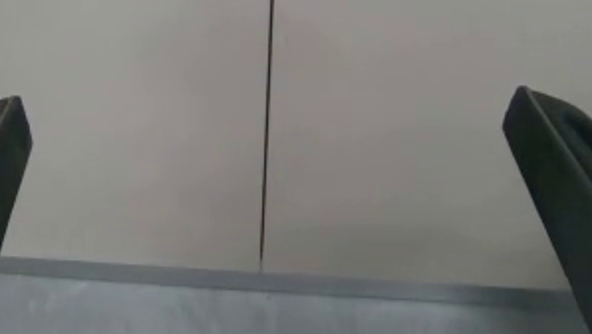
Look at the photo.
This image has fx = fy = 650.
- Estimate the distance from the camera to the surface at <70, 191>. [millimeters] Number only.
= 616
- Estimate the distance from the camera to the surface at <102, 297>. [millimeters] Number only.
= 763
- Estimate the distance from the camera to the surface at <185, 136>. [millimeters] Number only.
= 564
- Estimate the distance from the camera to the surface at <148, 18>. [millimeters] Number only.
= 478
- Estimate the distance from the camera to the surface at <306, 223>. [millimeters] Number only.
= 647
